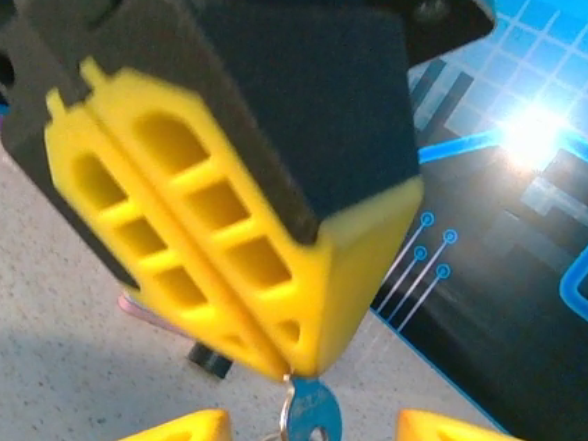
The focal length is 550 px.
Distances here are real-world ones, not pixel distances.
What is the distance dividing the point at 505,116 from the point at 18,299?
1.761ft

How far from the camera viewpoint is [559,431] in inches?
22.48

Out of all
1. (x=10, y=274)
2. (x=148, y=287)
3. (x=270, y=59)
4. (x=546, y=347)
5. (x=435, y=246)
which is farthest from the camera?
(x=435, y=246)

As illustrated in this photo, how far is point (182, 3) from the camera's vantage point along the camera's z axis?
64 millimetres

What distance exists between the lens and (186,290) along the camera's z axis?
10.2 cm

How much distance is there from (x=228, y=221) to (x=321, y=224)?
0.018m

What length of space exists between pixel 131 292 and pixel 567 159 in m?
0.592

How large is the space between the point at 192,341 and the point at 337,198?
372 millimetres

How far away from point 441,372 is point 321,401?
0.569 meters

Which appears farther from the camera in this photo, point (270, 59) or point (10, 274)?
point (10, 274)

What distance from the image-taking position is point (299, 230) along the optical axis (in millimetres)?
77

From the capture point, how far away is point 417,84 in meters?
0.701

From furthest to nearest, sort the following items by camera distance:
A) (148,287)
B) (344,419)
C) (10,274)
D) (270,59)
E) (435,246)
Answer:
1. (435,246)
2. (344,419)
3. (10,274)
4. (148,287)
5. (270,59)

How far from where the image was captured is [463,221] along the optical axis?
0.651m

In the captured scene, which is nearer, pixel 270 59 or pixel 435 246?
pixel 270 59

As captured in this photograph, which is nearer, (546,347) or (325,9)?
(325,9)

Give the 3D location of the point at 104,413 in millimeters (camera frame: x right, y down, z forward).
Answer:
(-112, 115, 320)

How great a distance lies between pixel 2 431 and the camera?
276mm

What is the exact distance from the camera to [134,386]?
1.158 ft

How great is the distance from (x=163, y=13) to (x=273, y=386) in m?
0.396

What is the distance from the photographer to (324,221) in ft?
0.251

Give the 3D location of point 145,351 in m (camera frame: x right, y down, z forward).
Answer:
(-0.106, 0.093, 0.387)

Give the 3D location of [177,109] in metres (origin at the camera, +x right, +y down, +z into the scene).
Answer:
(-0.015, -0.015, 0.073)
